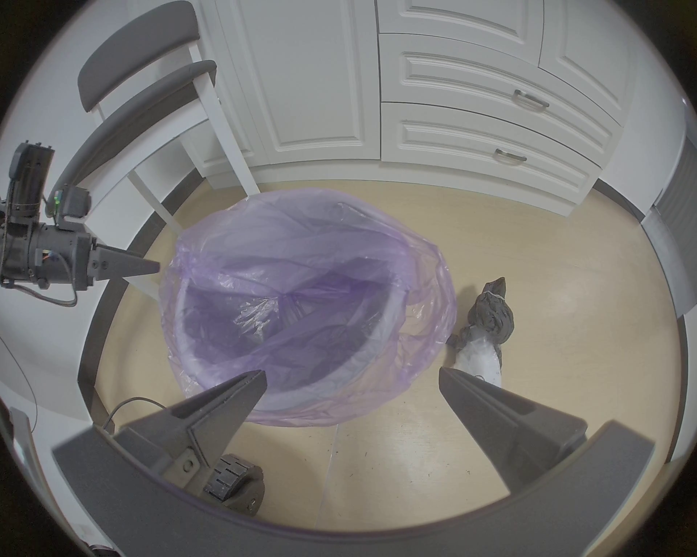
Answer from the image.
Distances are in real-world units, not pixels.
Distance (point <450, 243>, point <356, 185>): 36.8 cm
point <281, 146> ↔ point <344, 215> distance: 56.5 cm
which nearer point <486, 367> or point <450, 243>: Point <486, 367>
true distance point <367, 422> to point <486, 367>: 21.4 cm
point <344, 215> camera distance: 18.7 cm
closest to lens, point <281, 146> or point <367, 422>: Point <367, 422>
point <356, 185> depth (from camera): 61.1 cm
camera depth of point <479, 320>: 25.9 cm
